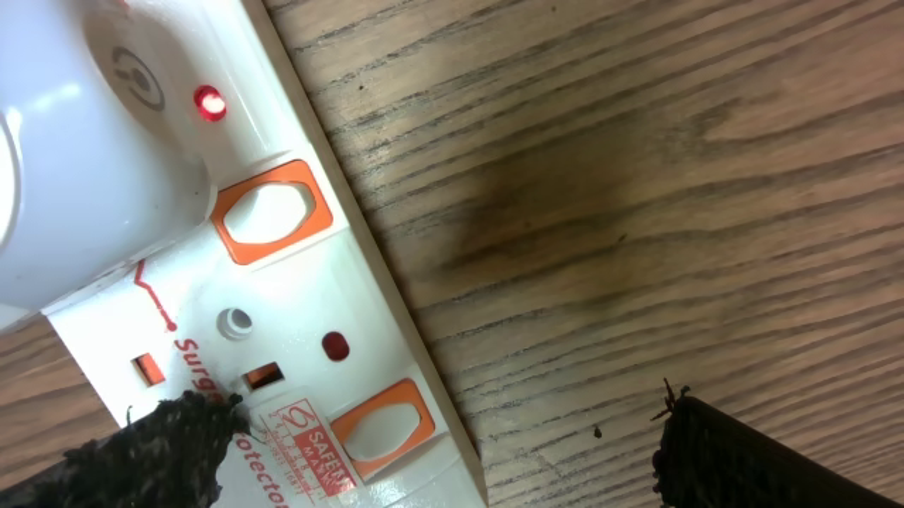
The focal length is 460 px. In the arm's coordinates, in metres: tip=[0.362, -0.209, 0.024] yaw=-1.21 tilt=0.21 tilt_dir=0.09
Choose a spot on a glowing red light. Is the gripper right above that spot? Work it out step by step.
Glowing red light: at (208, 99)
Spot straight below the gripper: (443, 371)
Gap right in the image ≈ -0.046 m
Gap up in the image ≈ 0.063 m
Image right, in the arm's axes = (cos(yaw), sin(yaw)) = (cos(-1.21), sin(-1.21)) = (0.353, -0.936)
Image up, in the arm's axes = (-sin(yaw), cos(yaw)) = (0.936, 0.353)
Move = gap right * image right + gap up * image up = -0.046 * (0.353, -0.936) + 0.063 * (0.936, 0.353) = (0.043, 0.065) m
Goal = tip + move = (0.362, -0.209) + (0.043, 0.065) = (0.405, -0.144) m
Length of the move = sqrt(0.043^2 + 0.065^2) = 0.078 m
Lined up (within 0.02 m)? 0.078 >= 0.02, so no
